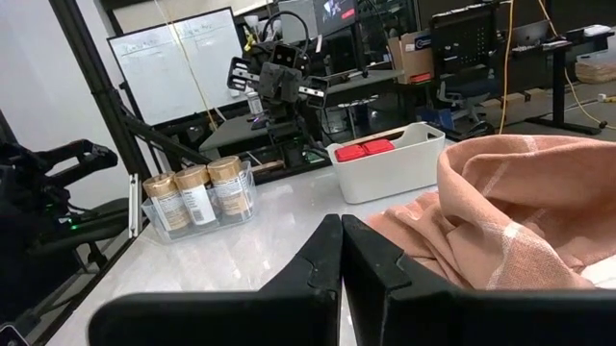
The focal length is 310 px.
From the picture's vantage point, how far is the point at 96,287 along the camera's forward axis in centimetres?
49.0

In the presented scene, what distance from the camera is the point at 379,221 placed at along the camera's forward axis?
0.388 metres

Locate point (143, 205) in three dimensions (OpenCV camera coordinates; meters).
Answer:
(-0.309, 0.056, 0.561)

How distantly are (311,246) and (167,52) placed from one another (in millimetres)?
2794

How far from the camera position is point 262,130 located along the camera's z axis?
1.162m

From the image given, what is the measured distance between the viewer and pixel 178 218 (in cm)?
56.6

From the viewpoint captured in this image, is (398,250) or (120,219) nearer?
(398,250)

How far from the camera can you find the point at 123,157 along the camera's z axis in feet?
2.289

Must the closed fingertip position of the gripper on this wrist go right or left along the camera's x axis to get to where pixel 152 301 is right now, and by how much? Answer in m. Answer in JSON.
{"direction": "left", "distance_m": 0.029}

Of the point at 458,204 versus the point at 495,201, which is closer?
the point at 458,204

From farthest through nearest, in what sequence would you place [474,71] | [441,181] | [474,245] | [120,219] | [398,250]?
[474,71]
[120,219]
[441,181]
[474,245]
[398,250]

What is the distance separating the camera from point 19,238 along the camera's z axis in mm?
729

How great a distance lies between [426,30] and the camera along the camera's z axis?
2.492 meters

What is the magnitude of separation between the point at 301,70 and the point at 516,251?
0.512 metres

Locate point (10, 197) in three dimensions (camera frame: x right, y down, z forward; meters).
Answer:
(-0.671, 0.052, 0.682)

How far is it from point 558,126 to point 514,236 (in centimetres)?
376.5

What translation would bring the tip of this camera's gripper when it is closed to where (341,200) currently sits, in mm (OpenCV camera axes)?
(38, 30, 466)

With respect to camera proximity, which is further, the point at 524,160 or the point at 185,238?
the point at 185,238

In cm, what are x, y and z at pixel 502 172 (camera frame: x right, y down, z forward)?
(16.8, -0.1, 27.7)

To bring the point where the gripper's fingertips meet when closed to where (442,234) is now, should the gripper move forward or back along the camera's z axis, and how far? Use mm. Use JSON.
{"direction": "forward", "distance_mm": 180}

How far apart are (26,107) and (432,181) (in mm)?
2946

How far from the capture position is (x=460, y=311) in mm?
35

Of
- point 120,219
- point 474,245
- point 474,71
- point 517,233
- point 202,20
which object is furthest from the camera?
point 474,71

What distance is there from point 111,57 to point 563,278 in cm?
297.0

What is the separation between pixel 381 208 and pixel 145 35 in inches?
101.76

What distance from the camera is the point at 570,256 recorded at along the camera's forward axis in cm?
22.3

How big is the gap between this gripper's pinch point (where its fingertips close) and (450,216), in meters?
0.222
